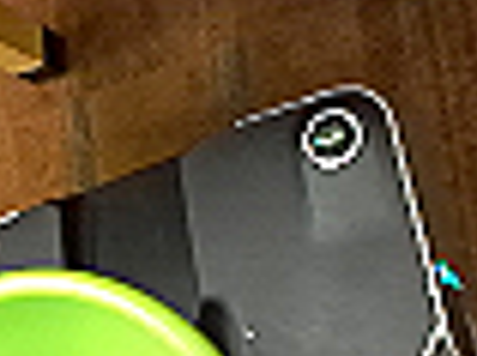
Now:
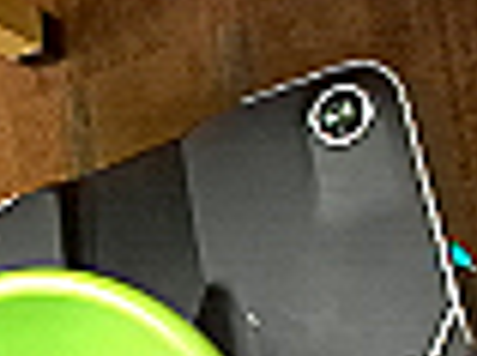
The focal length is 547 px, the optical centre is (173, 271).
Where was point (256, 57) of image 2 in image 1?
[254, 75]
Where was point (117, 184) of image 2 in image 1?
[117, 199]
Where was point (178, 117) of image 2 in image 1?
[177, 135]
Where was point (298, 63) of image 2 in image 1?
[292, 85]
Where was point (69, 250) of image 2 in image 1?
[69, 261]
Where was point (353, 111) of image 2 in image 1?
[343, 134]
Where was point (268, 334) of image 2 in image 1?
[263, 348]
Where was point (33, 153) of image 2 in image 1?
[34, 167]
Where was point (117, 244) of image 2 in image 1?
[118, 259]
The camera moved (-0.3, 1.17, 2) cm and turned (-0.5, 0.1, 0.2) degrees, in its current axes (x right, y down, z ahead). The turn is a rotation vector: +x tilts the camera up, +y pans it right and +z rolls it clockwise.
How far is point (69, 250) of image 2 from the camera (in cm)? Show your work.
In image 1: (69, 261)
Lens distortion: small
Corrected for the turn = (69, 261) rotated by (0.5, -0.1, -0.2) degrees = (68, 257)
Parallax in y = 257 - 250 = 7 px, too small to triangulate
Depth: about 69.0 cm
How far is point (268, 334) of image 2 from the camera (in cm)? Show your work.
In image 1: (263, 348)
Lens distortion: small
Corrected for the turn = (263, 348) rotated by (0.5, -0.1, -0.2) degrees = (262, 343)
Parallax in y = 343 - 334 = 9 px, too small to triangulate
Depth: about 52.8 cm
